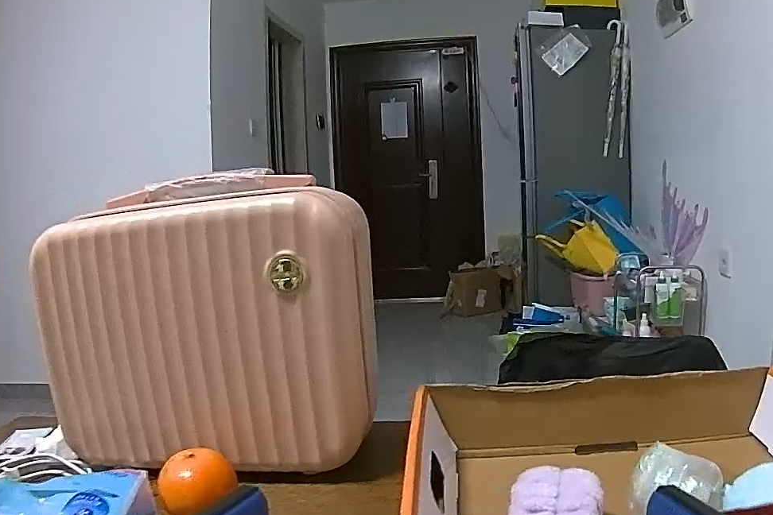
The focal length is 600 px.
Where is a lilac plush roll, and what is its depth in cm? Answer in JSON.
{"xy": [548, 496], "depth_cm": 35.5}
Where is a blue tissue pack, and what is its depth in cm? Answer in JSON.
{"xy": [66, 510], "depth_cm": 31.5}
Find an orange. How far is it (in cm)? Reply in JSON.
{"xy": [194, 478], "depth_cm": 39.8}
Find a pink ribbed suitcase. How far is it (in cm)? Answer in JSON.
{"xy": [207, 320], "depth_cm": 43.5}
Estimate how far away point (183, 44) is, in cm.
226.6
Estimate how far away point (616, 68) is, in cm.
270.7
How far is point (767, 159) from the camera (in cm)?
141.1
